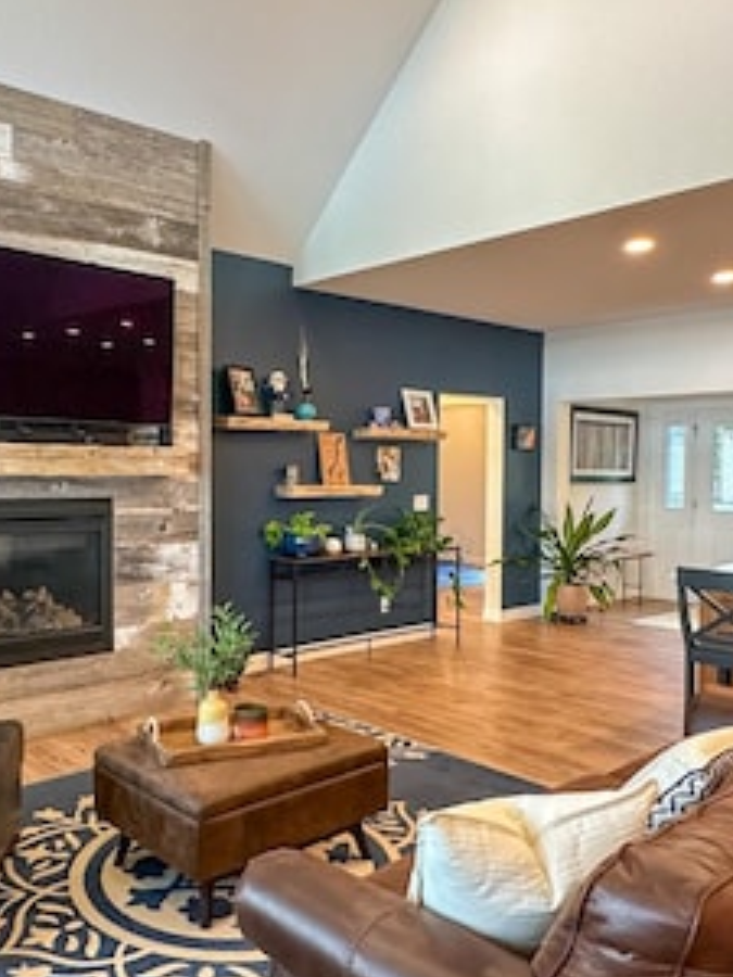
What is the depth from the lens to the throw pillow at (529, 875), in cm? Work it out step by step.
Opposite edges: (414, 845), (645, 831)
True size parallel to the image plane ≈ 37.2 cm
Size in the image = √((645 - 414)² + (845 - 831)²) = 231 px
Focal length ≈ 870 px
Distance = focal length × true size / size in the image = 870 × 37.2 / 231 = 140.1 cm
